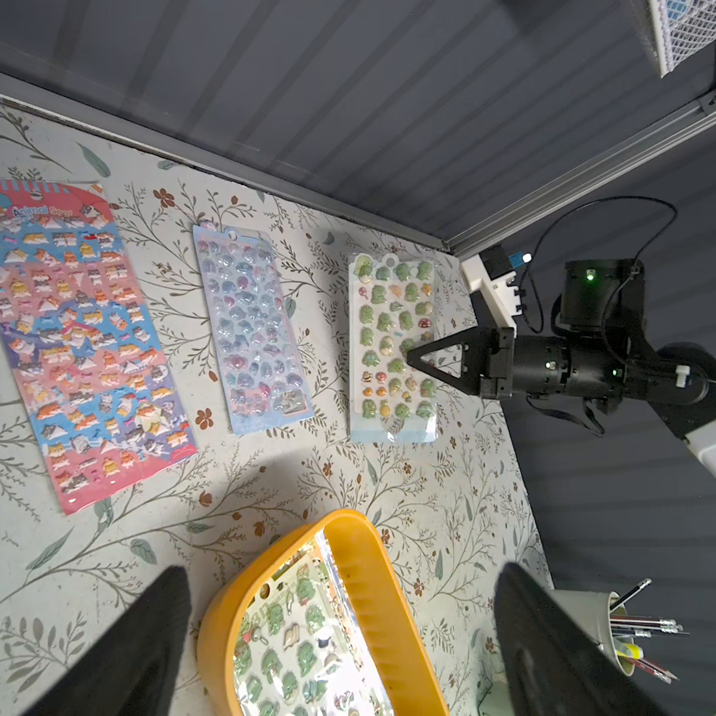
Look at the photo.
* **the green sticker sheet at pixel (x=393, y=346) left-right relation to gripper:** right
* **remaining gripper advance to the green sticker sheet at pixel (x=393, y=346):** 33.8cm
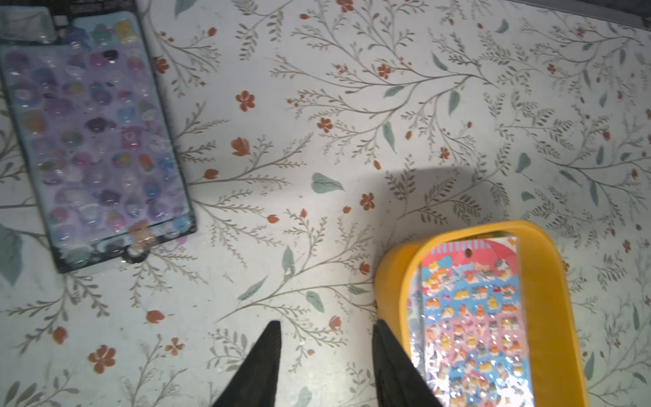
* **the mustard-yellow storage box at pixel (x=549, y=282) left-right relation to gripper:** right
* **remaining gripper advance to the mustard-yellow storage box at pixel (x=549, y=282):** 8.3cm
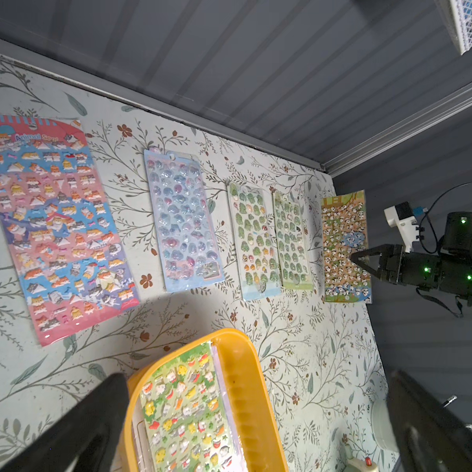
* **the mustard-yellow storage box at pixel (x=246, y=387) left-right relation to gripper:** left
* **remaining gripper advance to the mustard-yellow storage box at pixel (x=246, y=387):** 15.4cm
